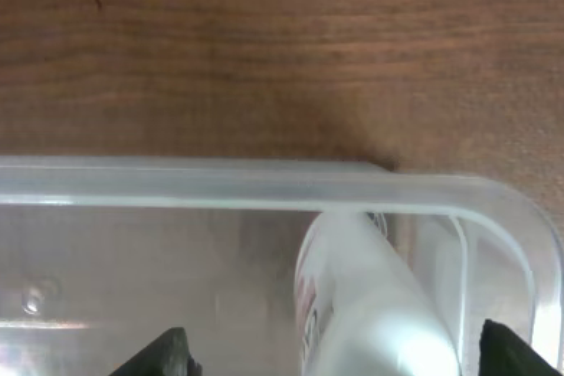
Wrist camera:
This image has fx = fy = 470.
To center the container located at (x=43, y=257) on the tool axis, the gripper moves 112 mm to the left and 35 mm down.
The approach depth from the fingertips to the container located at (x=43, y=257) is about 87 mm.
